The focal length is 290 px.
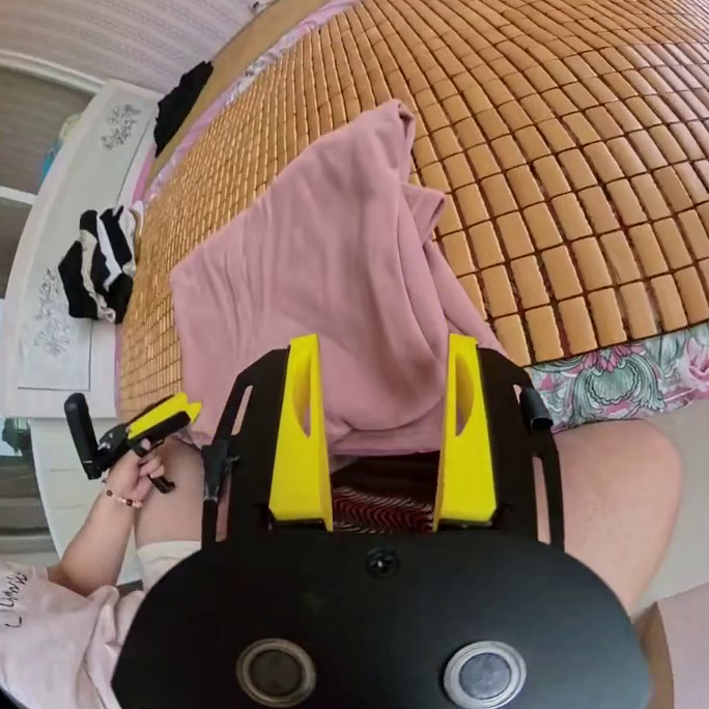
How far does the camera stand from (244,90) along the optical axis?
0.581m

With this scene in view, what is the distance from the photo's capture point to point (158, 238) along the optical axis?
75.1 centimetres

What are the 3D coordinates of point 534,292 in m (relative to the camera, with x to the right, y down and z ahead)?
(0.133, -0.045, 0.186)

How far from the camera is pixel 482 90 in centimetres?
20.5

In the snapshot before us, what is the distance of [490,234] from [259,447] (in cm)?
22.4

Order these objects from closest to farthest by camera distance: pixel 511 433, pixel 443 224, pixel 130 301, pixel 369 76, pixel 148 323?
pixel 511 433 → pixel 443 224 → pixel 369 76 → pixel 148 323 → pixel 130 301

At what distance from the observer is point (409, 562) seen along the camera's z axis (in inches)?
1.81

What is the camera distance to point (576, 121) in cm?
15.4

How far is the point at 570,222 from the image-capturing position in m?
0.168

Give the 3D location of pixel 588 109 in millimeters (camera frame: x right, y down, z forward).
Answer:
(207, -222, 146)

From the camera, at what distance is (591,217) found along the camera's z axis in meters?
0.157

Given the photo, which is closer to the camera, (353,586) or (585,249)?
(353,586)

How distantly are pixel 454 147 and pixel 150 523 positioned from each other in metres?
0.703

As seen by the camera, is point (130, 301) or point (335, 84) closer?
point (335, 84)

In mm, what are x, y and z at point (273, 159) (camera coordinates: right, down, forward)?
(-146, -326, 418)

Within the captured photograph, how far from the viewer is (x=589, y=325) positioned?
0.162 meters

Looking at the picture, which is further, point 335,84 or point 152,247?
point 152,247

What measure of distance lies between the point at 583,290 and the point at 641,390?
0.293ft

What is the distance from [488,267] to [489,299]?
2.6 cm

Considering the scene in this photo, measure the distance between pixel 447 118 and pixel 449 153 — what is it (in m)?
0.052

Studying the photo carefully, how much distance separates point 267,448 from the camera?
3.00 inches

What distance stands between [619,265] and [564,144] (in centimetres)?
11.8

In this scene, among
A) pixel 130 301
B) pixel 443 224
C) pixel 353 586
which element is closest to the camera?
pixel 353 586
